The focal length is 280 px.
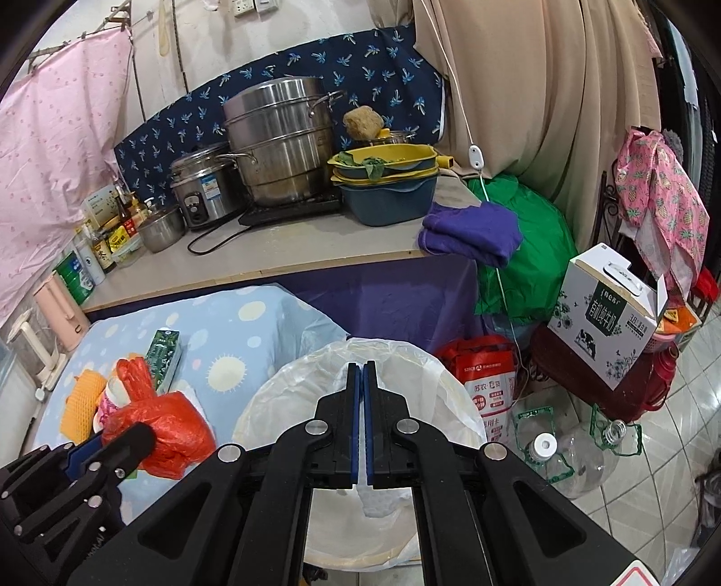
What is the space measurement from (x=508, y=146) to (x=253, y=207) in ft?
2.53

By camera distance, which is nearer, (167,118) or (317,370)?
(317,370)

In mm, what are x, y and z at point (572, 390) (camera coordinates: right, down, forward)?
(534, 223, 537)

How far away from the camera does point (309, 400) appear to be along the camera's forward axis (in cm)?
34.7

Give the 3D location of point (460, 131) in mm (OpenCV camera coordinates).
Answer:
(300, -526, 702)

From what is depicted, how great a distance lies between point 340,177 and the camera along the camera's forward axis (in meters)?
0.52

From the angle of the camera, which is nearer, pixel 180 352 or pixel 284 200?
pixel 180 352

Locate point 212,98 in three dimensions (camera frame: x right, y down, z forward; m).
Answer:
(-0.555, -0.755, 0.708)

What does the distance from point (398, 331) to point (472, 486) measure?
0.66m

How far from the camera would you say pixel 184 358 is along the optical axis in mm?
392

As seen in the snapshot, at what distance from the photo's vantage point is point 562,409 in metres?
0.86

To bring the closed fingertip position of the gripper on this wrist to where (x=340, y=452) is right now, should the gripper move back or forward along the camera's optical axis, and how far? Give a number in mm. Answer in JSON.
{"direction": "back", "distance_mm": 57}

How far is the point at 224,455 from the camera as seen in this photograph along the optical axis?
0.06m

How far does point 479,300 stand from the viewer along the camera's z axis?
26.10 inches

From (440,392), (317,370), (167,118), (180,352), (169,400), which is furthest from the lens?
(167,118)

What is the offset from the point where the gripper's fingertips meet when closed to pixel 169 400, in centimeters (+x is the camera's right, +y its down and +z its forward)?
(-11.9, 2.2, 0.3)

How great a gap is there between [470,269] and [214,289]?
0.57 m

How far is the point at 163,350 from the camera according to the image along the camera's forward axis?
0.35m

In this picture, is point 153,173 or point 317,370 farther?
point 153,173

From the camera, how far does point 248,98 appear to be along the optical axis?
0.47 m

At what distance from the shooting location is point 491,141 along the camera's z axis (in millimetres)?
669

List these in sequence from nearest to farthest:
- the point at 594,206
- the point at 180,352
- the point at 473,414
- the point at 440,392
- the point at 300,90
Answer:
the point at 473,414 < the point at 440,392 < the point at 180,352 < the point at 300,90 < the point at 594,206

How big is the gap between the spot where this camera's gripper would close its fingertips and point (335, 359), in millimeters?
205

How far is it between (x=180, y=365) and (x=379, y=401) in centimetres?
42.4

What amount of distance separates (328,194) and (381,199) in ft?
0.65

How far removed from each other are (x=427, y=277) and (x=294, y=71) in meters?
0.82

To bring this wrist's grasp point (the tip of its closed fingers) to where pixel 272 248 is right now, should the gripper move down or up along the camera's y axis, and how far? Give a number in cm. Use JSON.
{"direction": "up", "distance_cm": 15.5}
